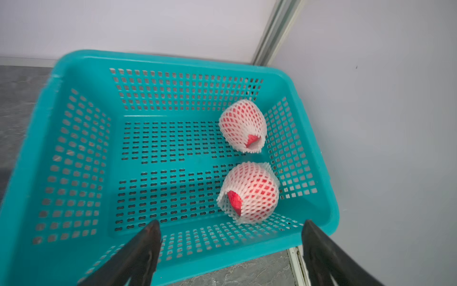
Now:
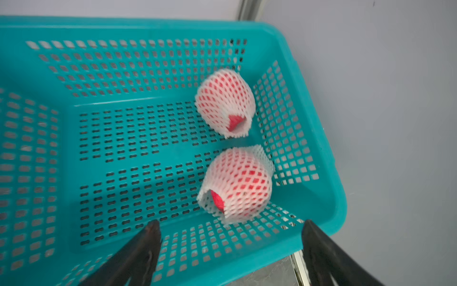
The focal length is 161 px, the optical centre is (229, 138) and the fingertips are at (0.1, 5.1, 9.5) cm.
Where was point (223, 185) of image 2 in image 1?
[241, 187]
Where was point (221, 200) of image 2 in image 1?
[239, 199]
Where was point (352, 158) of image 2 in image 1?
[345, 179]
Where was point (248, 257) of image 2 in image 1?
[251, 246]
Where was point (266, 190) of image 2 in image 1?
[274, 197]
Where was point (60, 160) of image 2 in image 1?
[108, 157]
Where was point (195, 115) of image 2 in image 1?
[215, 133]
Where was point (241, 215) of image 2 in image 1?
[253, 215]
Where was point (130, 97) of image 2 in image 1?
[165, 113]
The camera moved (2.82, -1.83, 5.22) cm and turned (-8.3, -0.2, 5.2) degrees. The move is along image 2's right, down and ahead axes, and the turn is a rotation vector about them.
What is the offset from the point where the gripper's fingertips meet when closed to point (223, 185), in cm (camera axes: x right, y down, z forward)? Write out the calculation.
Same point in image 1: (241, 187)
Lens distortion: small
With the camera's turn undone = (241, 187) rotated by (8.3, 0.2, -5.2) degrees = (244, 161)
Shift in y = 161 - 185 = -24 px
Pixels from centre = 161 - 138 = 23 px
Depth = (focal length * move down - pixels from centre * move ahead) / shift = (161 * (-1.83) - 23 * 5.22) / (-24) = (-294.63 - 120.06) / (-24) = -414.69 / (-24) = 17.3 cm
Right of the camera ≈ -0.7 cm
Down from the camera ≈ 4.7 cm
From the fingertips = (right, down, depth) - fingertips = (-0.7, 4.7, 17.3) - (0.1, 5.1, 9.5) = (-0.8, -0.4, 7.8) cm
Between the fingers? no
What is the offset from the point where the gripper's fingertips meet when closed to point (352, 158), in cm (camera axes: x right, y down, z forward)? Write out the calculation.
Same point in image 1: (345, 179)
Lens distortion: small, but non-square pixels can throw off triangulation
Depth by eye ≈ 20.5 cm
Right of the camera ≈ 15.8 cm
Down from the camera ≈ 2.4 cm
From the fingertips = (right, down, depth) - fingertips = (15.8, 2.4, 20.5) - (0.1, 5.1, 9.5) = (15.7, -2.7, 11.0) cm
Between the fingers? no
